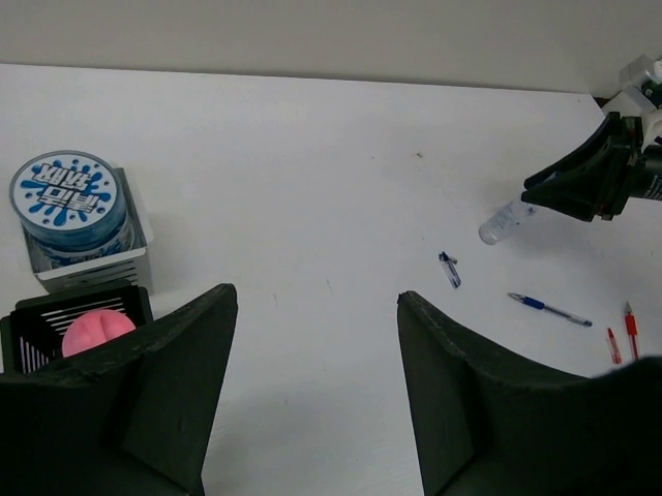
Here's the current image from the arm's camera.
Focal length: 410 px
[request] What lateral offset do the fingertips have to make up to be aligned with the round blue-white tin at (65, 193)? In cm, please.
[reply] 16.8 centimetres to the left
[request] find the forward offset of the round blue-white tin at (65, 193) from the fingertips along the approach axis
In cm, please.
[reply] About 11.3 centimetres
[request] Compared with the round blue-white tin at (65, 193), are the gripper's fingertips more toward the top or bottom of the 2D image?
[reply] Bottom
